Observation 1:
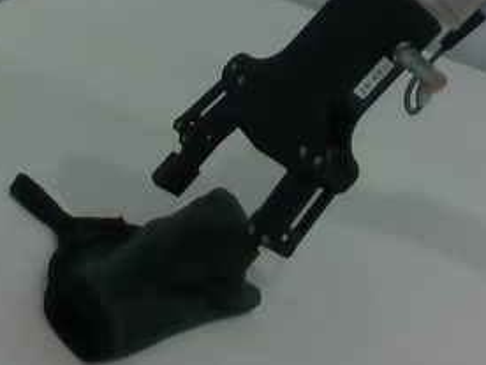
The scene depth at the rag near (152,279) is 0.500 m.
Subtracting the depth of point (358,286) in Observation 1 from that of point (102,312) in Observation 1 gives -0.118 m.
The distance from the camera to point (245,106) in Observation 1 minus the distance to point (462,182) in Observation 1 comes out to -0.236 m.
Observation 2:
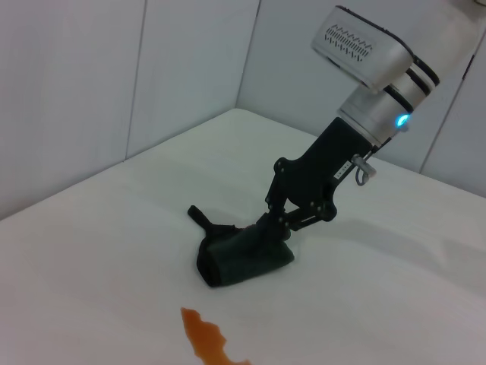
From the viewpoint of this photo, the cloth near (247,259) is 0.495 m away.
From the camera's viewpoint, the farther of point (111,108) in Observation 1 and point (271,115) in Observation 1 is point (111,108) in Observation 1.
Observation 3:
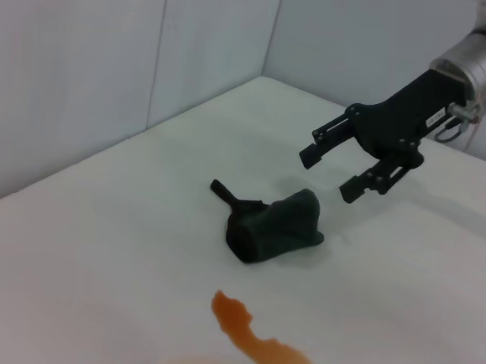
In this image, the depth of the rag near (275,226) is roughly 0.527 m.
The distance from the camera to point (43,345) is 0.369 m.
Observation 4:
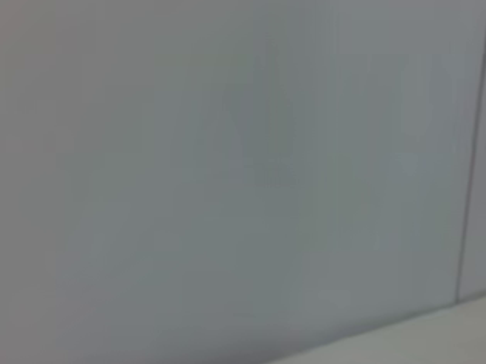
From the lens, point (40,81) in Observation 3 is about 0.481 m away.
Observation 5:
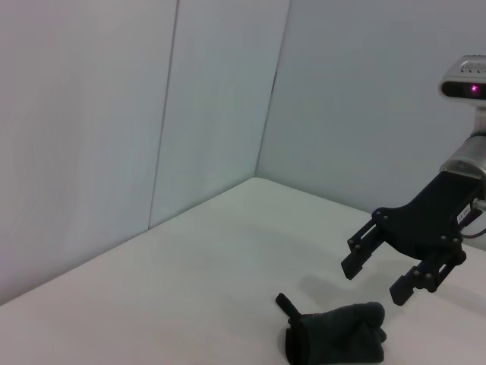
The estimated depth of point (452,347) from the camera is 0.553 m.
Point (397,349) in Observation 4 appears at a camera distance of 0.550 m.
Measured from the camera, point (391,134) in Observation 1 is 0.759 m away.
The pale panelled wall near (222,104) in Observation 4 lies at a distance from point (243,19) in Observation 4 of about 0.043 m.
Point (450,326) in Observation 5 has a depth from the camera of 0.594 m.
